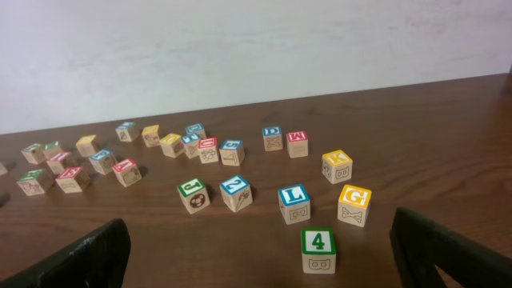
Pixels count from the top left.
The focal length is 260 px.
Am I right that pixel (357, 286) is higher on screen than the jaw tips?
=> no
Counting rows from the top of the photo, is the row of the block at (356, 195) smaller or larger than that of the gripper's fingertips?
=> smaller
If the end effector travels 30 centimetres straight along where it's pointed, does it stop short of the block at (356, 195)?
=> no
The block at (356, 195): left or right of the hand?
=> right
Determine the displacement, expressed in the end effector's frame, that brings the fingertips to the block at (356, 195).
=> 11.3 centimetres to the right, 10.2 centimetres down, 16.7 centimetres forward
